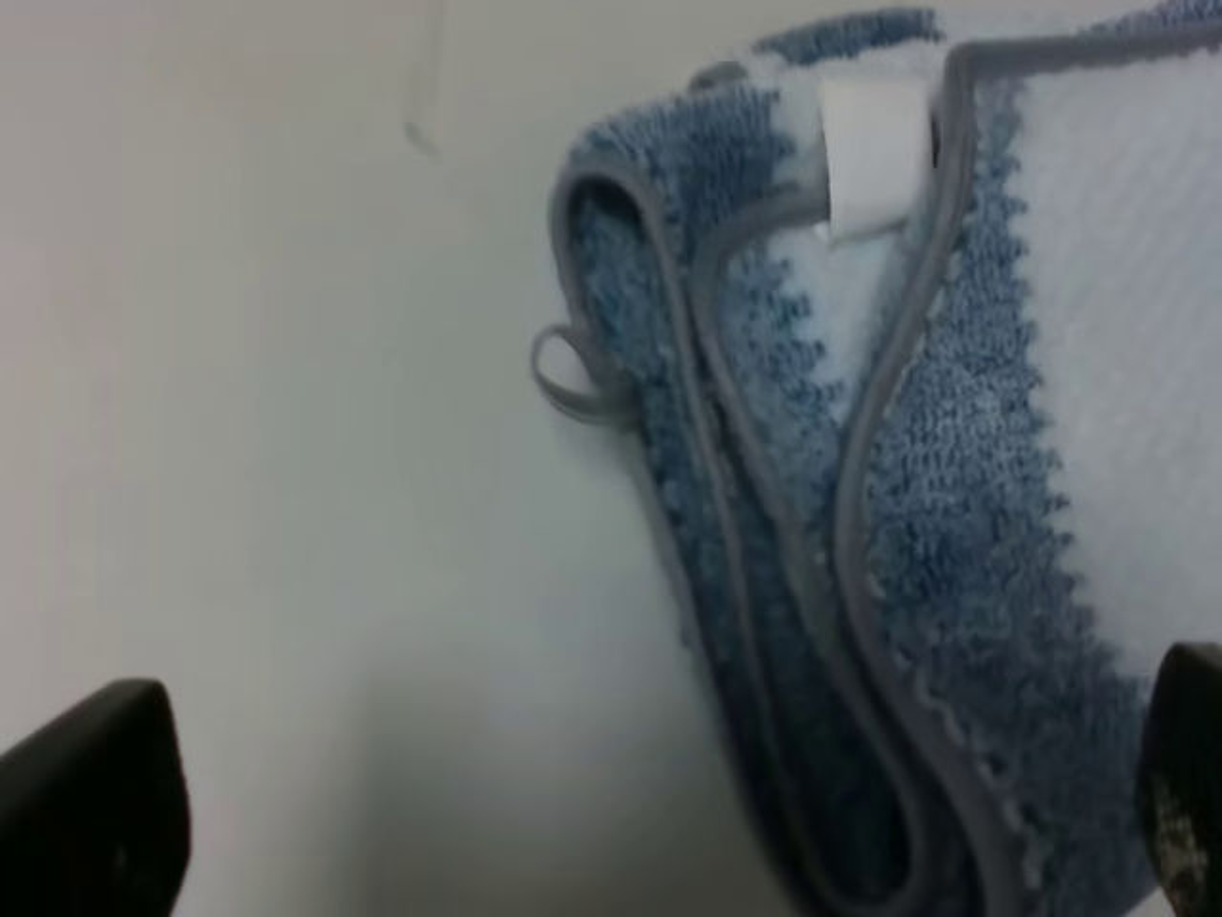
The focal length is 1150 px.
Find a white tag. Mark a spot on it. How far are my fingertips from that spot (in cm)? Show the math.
Where the fingertips would meet: at (653, 748), depth ~ 12.4 cm
White tag: at (871, 155), depth ~ 23.2 cm
Forward = object depth - fingertip depth = 23.2 - 12.4 = 10.8 cm
Right of the fingertips ~ 4.6 cm
Down from the fingertips ~ -9.2 cm
Straight-line distance = sqrt(forward**2 + right**2 + down**2) = sqrt(10.8**2 + 4.6**2 + (-9.2)**2) = 14.9 cm
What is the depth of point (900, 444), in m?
0.227
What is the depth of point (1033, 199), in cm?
23.8
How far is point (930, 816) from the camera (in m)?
0.210
